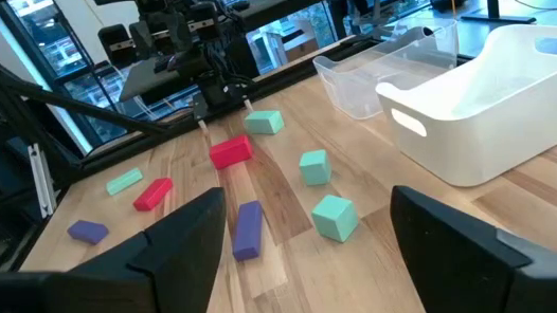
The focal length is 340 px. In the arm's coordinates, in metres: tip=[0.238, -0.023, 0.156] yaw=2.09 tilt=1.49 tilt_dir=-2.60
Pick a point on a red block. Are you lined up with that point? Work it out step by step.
Red block: at (232, 151)
Spot straight below the gripper: below the picture
Offset right in the picture ≈ -0.140 m
Offset up in the picture ≈ 0.383 m
Picture right, in the arm's axes = (cos(yaw), sin(yaw)) = (cos(2.09), sin(2.09)) = (-0.496, 0.868)
Picture up, in the arm's axes = (-sin(yaw), cos(yaw)) = (-0.868, -0.496)
Move = offset right × picture right + offset up × picture up = -0.140 × (-0.496, 0.868) + 0.383 × (-0.868, -0.496) = (-0.263, -0.311) m
New position = tip + move = (0.238, -0.023) + (-0.263, -0.311) = (-0.025, -0.334) m
Length of the move = √((-0.263)² + (-0.311)²) = 0.407 m
Lined up (within 0.02 m)? 0.407 ≥ 0.02, so no
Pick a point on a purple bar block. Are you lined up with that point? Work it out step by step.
Purple bar block: at (248, 228)
Spot straight below the gripper: below the picture
Offset right in the picture ≈ -0.103 m
Offset up in the picture ≈ 0.202 m
Picture right, in the arm's axes = (cos(yaw), sin(yaw)) = (cos(2.09), sin(2.09)) = (-0.496, 0.868)
Picture up, in the arm's axes = (-sin(yaw), cos(yaw)) = (-0.868, -0.496)
Move = offset right × picture right + offset up × picture up = -0.103 × (-0.496, 0.868) + 0.202 × (-0.868, -0.496) = (-0.124, -0.190) m
New position = tip + move = (0.238, -0.023) + (-0.124, -0.190) = (0.114, -0.213) m
Length of the move = √((-0.124)² + (-0.190)²) = 0.227 m
Lined up (within 0.02 m)? 0.227 ≥ 0.02, so no
